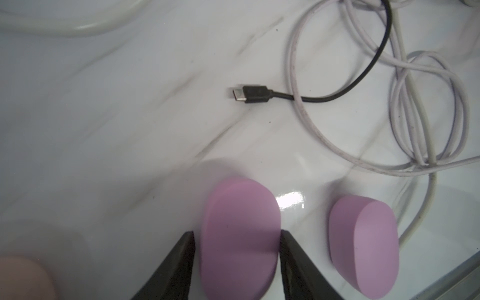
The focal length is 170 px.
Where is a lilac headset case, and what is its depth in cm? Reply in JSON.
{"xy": [362, 222], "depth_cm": 10.5}
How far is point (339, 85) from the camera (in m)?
0.13
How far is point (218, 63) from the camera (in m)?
0.10
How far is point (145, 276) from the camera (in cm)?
9.1
